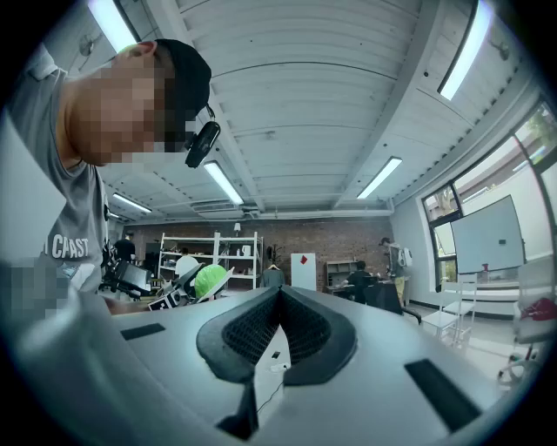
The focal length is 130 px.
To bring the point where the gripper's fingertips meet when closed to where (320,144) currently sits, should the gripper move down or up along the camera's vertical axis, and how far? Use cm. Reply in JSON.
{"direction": "up", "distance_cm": 123.1}

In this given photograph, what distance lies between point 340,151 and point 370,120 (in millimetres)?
661

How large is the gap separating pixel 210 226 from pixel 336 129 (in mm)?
3869

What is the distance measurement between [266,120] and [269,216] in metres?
2.283

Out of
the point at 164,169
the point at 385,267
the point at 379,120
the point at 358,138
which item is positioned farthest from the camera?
the point at 385,267

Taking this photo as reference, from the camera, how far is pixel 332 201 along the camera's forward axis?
3.166 meters

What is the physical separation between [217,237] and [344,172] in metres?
3.085

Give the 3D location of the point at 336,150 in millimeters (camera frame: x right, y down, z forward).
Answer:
(893, -1160, 1836)

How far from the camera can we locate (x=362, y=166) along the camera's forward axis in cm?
184.8

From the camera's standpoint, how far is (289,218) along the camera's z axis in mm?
3378

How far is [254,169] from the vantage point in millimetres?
2275

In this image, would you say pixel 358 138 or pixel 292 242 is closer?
pixel 358 138

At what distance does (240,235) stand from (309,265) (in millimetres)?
1975

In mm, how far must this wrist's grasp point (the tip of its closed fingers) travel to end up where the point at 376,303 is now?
1691

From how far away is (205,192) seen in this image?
9.463ft

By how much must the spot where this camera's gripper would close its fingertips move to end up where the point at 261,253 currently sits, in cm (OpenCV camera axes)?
(-43.4, 67.5, 295.3)

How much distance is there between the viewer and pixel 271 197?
10.281 feet

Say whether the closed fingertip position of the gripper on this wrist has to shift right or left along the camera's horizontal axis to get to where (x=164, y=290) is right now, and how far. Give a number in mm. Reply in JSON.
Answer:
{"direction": "left", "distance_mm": 271}

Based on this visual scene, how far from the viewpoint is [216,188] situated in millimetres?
2744

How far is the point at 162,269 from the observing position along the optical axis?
3096 mm

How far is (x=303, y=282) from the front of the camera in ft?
8.199

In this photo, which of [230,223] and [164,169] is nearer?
[164,169]

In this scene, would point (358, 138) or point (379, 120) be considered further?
point (358, 138)

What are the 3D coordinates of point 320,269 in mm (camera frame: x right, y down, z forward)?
(987, 1126, 3022)

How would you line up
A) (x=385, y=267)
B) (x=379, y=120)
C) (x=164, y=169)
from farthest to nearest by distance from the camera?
(x=385, y=267)
(x=164, y=169)
(x=379, y=120)

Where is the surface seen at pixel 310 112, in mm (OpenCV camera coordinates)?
(355, -1302, 1258)

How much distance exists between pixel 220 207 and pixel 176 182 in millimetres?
1224
